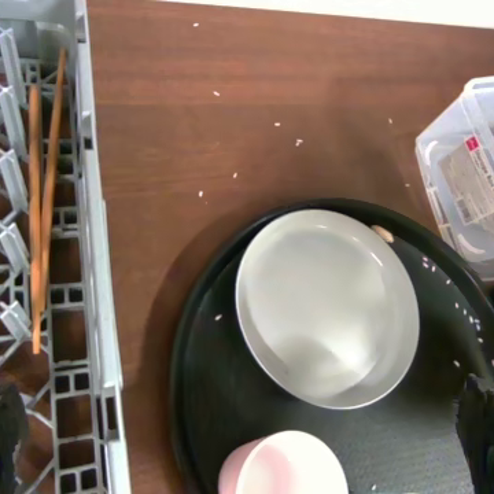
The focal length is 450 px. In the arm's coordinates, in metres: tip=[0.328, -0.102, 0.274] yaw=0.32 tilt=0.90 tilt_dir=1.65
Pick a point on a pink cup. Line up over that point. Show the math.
Pink cup: pixel (284, 471)
Spot straight below the gripper: (137, 431)
Offset right in the image ≈ 0.087 m
Offset up in the image ≈ -0.024 m
Image right, in the arm's axes = (cos(yaw), sin(yaw)) = (cos(0.32), sin(0.32)) = (0.949, 0.315)
Image up, in the arm's axes = (-sin(yaw), cos(yaw)) = (-0.315, 0.949)
Move = offset right × image right + offset up × image up = 0.087 × (0.949, 0.315) + (-0.024) × (-0.315, 0.949) = (0.090, 0.005) m
Target = tip + move = (0.328, -0.102) + (0.090, 0.005) = (0.418, -0.097) m
Length of the move = √(0.090² + 0.005²) = 0.090 m
Lined up already (within 0.02 m)? 0.090 ≥ 0.02, so no
